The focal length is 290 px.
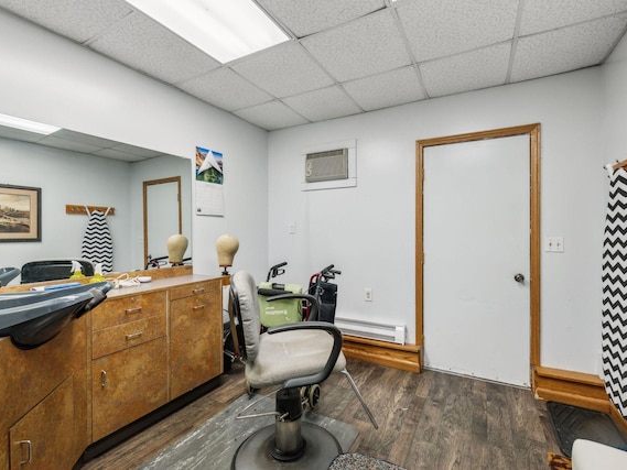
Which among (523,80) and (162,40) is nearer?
(162,40)

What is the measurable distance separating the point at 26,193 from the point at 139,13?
4.02ft

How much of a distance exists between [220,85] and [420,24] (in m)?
1.60

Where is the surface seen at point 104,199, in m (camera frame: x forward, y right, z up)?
(2.16, -1.49, 0.25)

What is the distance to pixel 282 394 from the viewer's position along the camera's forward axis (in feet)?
5.03

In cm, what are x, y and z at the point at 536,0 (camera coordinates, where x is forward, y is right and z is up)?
(148, 118, 124)

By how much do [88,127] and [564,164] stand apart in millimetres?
3438

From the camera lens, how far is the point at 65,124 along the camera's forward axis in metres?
1.91

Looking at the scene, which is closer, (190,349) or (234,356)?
(190,349)

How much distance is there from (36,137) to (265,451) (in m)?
2.27

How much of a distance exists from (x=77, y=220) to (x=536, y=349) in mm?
3491

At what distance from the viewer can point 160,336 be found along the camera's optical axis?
1965 mm

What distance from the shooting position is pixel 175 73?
2.27 metres

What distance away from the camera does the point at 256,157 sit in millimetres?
3391

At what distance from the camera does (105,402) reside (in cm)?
169

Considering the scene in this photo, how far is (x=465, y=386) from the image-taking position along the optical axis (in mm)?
2338

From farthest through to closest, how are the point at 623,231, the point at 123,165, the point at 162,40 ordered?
the point at 123,165 > the point at 162,40 > the point at 623,231

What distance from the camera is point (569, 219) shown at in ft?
6.99

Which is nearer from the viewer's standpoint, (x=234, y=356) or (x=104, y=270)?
(x=104, y=270)

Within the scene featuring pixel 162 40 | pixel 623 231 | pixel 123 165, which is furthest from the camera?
pixel 123 165

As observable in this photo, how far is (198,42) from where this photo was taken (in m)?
1.92

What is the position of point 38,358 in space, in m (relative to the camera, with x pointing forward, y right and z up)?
(1.21, -1.10, -0.49)

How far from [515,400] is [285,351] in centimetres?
186
